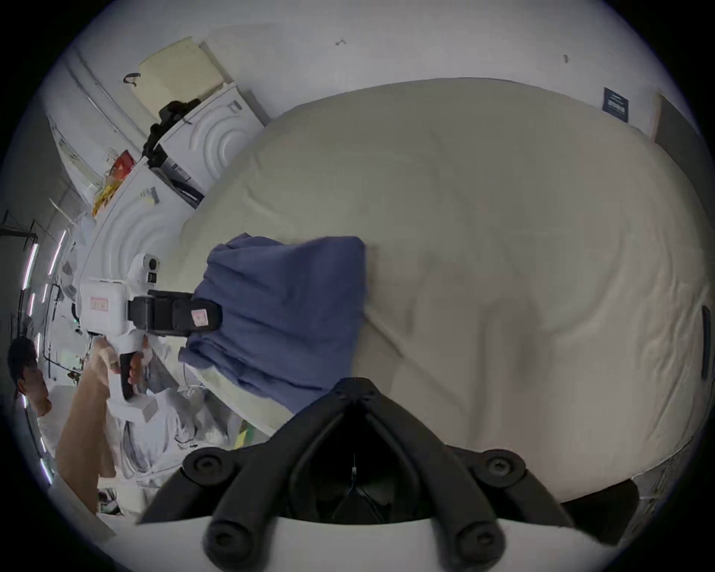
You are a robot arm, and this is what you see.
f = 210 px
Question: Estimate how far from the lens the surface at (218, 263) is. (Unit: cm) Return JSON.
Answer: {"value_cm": 21.6}

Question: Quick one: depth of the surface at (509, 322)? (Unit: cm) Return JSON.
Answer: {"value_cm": 16.8}

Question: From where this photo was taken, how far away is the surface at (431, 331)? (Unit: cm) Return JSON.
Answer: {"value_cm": 19.4}

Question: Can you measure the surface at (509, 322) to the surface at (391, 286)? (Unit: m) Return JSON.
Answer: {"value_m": 0.128}

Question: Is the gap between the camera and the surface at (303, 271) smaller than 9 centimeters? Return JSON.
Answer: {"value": false}

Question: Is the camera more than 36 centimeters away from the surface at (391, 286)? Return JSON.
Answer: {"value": false}

